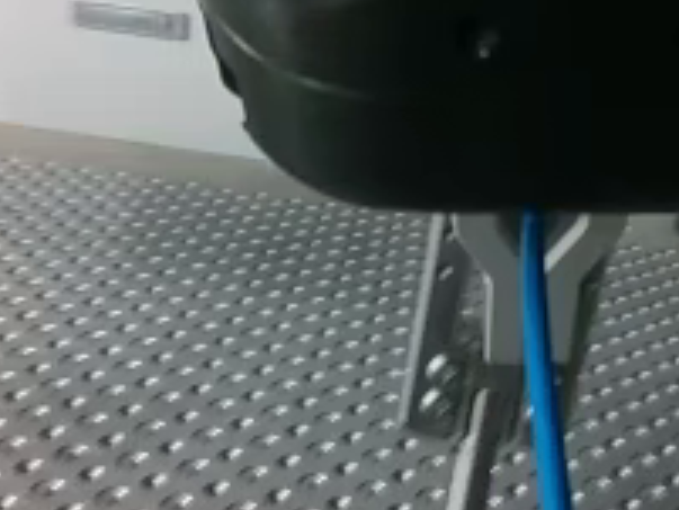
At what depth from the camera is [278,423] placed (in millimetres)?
383

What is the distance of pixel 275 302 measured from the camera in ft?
1.570

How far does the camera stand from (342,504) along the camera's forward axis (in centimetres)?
34.3

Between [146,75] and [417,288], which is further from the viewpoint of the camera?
[146,75]

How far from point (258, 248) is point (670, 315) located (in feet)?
0.704

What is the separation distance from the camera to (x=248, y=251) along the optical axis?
532 millimetres

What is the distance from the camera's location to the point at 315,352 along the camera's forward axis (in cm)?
43.9

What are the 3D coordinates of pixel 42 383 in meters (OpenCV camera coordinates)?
(-0.110, 0.048, 0.396)

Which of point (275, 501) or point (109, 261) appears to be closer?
point (275, 501)

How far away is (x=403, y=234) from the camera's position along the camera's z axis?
574mm

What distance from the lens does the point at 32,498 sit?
0.332 m

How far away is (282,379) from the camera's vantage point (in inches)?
16.26

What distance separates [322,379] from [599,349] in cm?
13.7

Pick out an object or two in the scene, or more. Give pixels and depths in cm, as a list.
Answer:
- clip (450, 359): 18.0 cm

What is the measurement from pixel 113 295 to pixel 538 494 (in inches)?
8.43

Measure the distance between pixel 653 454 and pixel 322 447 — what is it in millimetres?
128

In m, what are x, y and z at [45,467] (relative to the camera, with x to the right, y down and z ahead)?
(-0.095, 0.070, 0.346)

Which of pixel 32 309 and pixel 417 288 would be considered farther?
pixel 417 288
